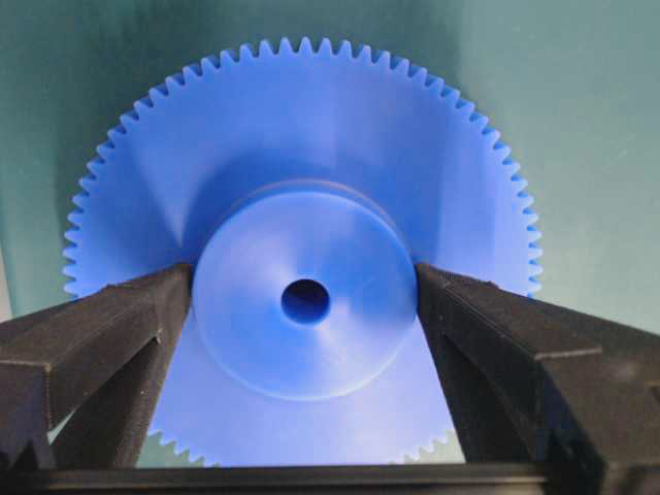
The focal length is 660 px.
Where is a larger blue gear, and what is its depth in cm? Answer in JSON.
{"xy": [271, 169], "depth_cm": 15.9}
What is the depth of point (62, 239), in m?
0.179
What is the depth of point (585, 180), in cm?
17.7
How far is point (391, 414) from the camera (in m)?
0.179
